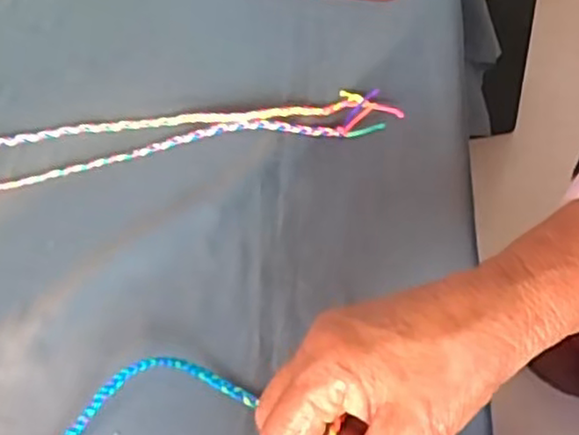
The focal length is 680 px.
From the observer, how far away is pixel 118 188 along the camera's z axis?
44.6 centimetres

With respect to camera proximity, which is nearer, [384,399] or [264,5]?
[384,399]

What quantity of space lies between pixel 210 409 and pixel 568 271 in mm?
196

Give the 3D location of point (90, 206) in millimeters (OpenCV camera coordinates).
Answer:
(-121, -8, 441)

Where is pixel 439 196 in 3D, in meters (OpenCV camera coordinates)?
(0.090, -0.013, 0.402)

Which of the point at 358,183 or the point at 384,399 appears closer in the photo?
the point at 384,399

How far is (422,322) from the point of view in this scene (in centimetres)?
25.9

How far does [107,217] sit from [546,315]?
27.6 centimetres

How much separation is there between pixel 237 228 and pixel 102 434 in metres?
0.128

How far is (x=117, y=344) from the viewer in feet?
1.289

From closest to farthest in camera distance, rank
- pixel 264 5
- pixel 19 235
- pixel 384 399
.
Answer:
1. pixel 384 399
2. pixel 19 235
3. pixel 264 5

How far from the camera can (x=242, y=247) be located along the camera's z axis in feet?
1.352

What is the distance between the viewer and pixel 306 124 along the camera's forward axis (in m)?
0.443

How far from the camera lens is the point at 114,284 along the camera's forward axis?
413 millimetres

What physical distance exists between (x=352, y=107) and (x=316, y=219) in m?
0.081

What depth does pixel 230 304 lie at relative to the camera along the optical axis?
15.52 inches

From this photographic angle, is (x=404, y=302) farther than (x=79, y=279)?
No

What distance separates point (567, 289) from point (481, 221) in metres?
0.701

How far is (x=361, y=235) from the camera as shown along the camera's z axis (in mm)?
403

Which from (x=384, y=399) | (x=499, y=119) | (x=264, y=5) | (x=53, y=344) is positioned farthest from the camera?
(x=499, y=119)

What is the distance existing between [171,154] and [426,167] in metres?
0.165

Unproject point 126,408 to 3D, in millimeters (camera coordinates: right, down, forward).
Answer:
(-81, 96, 374)

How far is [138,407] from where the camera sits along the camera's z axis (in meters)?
0.374
